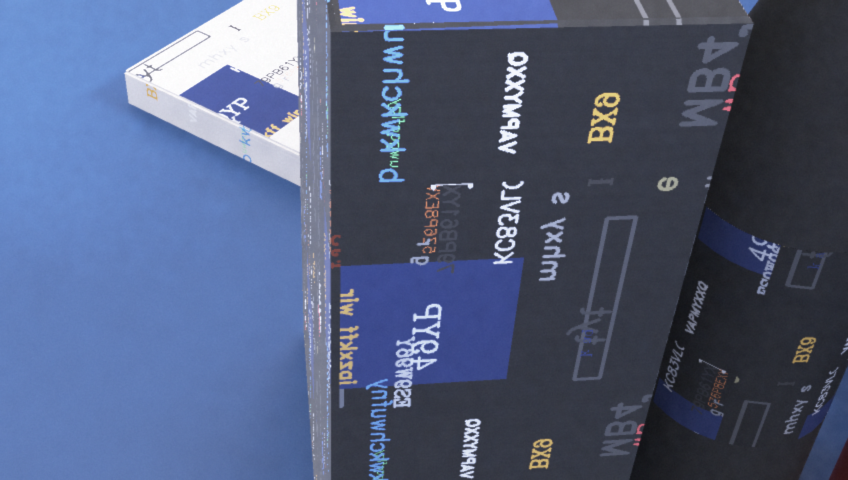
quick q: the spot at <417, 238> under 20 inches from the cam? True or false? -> true
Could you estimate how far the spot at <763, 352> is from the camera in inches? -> ~12.2 inches
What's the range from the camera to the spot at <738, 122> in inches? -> ~11.0 inches
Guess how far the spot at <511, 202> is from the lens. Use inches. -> ~7.7 inches
